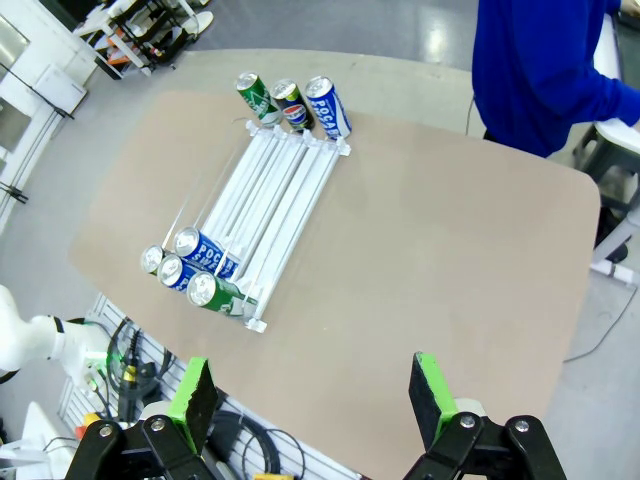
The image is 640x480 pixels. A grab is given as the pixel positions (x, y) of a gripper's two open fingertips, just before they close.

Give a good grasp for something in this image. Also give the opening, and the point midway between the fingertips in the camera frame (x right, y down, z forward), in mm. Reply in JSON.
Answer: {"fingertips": [[211, 268], [212, 319]], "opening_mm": 81, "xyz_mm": [-165, 67, 532]}

